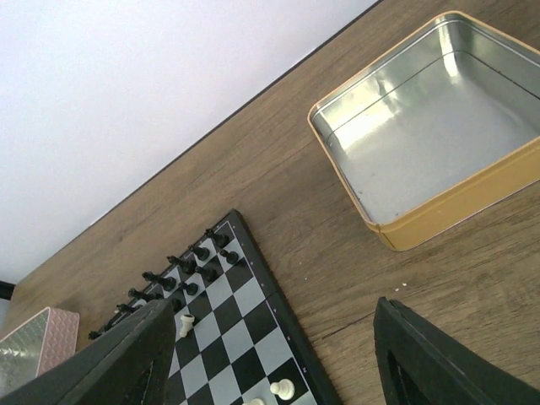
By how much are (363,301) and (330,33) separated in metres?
0.453

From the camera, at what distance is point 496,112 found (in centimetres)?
31.6

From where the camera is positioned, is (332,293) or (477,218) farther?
(332,293)

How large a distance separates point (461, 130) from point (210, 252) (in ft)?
1.032

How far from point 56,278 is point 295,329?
586mm

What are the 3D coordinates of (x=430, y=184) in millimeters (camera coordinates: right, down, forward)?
(158, -18, 319)

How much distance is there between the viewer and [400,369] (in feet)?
0.266

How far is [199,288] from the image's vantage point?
0.401 meters

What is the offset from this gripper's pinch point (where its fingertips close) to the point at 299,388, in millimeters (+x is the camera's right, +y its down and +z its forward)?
(25, 125, 185)

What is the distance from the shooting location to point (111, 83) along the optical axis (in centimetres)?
52.4

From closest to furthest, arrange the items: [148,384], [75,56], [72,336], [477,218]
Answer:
[148,384] < [477,218] < [75,56] < [72,336]

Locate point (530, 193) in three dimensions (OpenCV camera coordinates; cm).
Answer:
(21.3, -0.7, 26.5)

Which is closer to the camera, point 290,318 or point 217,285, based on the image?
point 290,318

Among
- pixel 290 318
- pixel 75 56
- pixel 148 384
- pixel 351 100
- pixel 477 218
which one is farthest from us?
pixel 75 56

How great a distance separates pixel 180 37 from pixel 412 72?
34.1 centimetres

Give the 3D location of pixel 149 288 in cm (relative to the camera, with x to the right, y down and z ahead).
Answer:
(-16.5, 11.9, 45.7)

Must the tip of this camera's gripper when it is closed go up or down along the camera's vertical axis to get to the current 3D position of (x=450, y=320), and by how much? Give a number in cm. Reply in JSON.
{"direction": "down", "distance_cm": 5.8}

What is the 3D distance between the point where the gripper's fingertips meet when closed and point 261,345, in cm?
24.6

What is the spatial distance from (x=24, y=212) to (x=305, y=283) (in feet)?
2.045

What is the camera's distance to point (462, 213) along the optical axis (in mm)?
275

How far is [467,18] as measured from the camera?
316 millimetres

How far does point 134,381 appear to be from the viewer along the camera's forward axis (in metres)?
0.076

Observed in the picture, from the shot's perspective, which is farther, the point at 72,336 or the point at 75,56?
the point at 72,336

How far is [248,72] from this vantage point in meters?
0.567

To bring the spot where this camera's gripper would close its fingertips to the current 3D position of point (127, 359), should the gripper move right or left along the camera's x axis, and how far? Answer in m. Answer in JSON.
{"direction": "left", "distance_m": 0.033}

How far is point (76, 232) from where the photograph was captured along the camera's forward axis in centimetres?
73.2

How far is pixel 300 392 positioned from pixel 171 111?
48.8 centimetres
